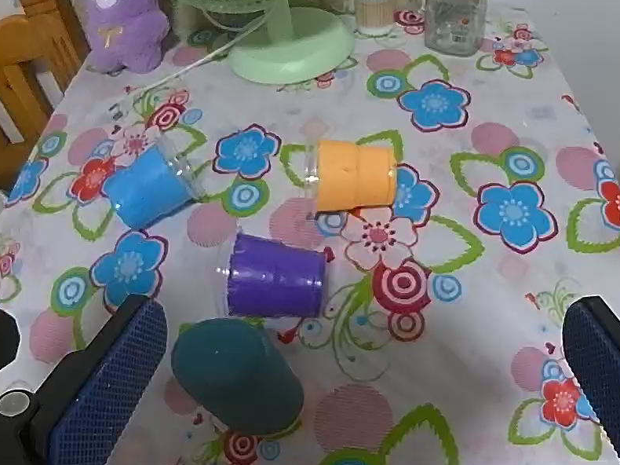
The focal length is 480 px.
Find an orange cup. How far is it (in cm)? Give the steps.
Pixel: (356, 176)
Edge pixels: (316, 176), (396, 178)
Size in the image = √((396 - 316)² + (178 - 176)²) = 80 px
Actual size ≈ 7.0 cm
Distance from the camera = focal length · actual size / size in the image = 480 · 7.0 / 80 = 42.0 cm
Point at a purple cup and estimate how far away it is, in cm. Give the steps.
Pixel: (278, 276)
Edge pixels: (227, 274), (327, 280)
Size in the image = √((327 - 227)² + (280 - 274)²) = 100 px
Actual size ≈ 7.4 cm
Distance from the camera = focal length · actual size / size in the image = 480 · 7.4 / 100 = 35.5 cm
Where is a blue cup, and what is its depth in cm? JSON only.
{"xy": [152, 188], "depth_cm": 42.4}
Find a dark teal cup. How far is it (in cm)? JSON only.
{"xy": [238, 376], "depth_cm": 24.3}
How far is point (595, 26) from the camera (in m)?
0.756
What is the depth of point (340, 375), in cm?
34.6
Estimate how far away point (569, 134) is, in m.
0.513
